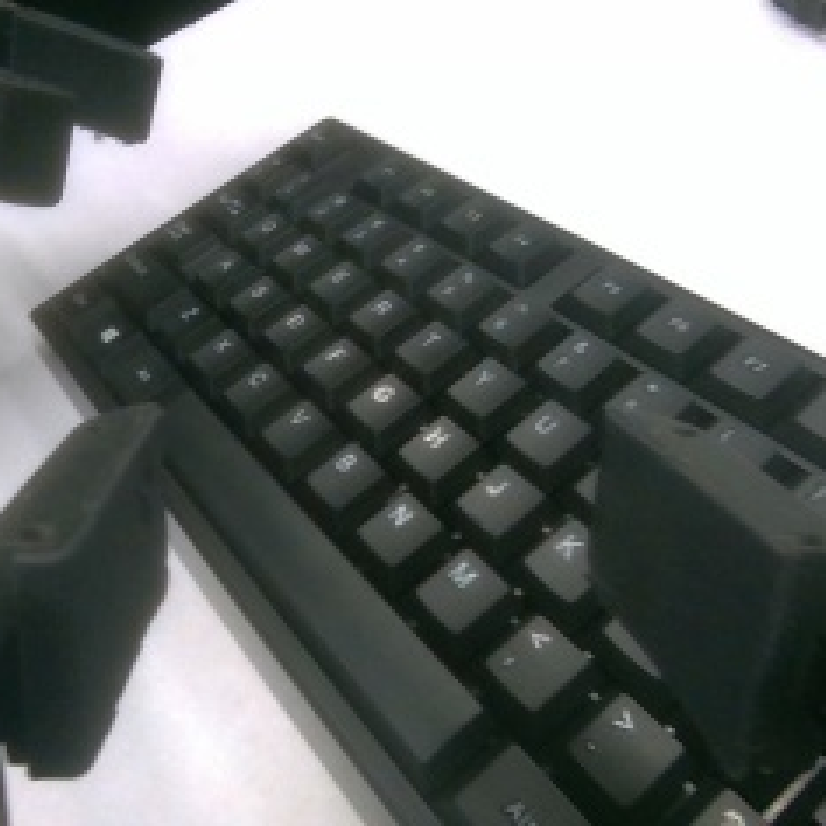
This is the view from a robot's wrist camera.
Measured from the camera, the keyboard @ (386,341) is 19.3 centimetres away.
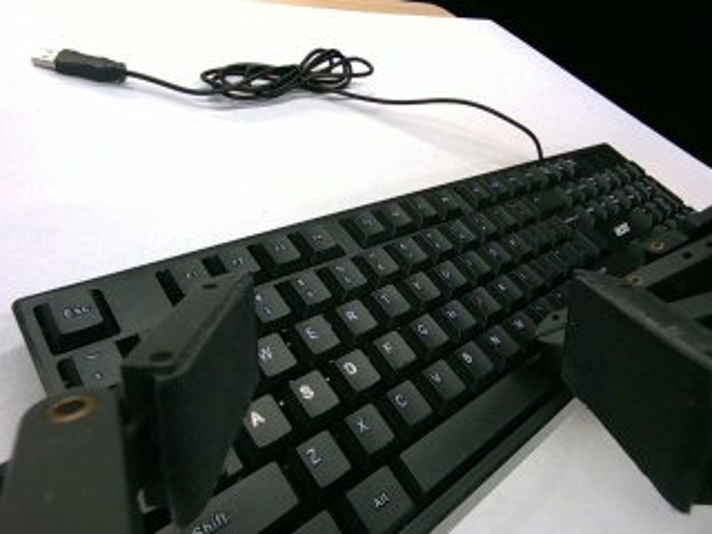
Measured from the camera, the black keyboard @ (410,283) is 20.9 centimetres away.
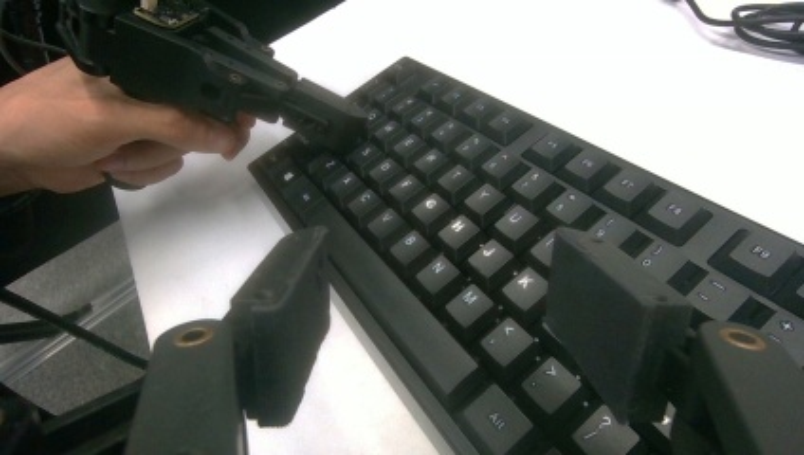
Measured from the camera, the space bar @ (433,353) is 14.4 centimetres away.
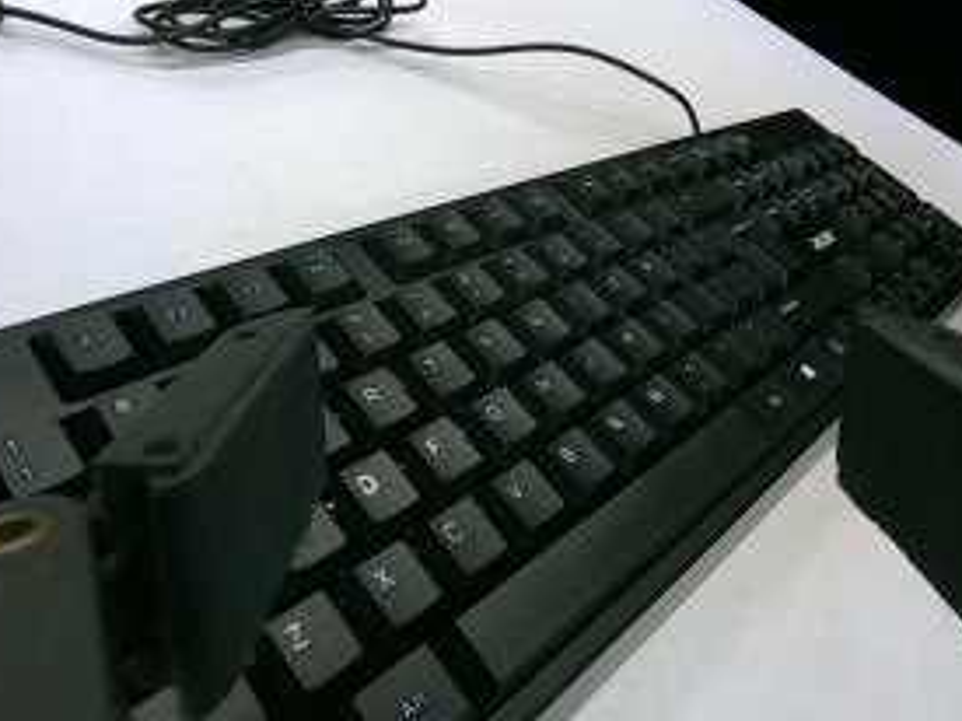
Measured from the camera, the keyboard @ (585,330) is 22.2 centimetres away.
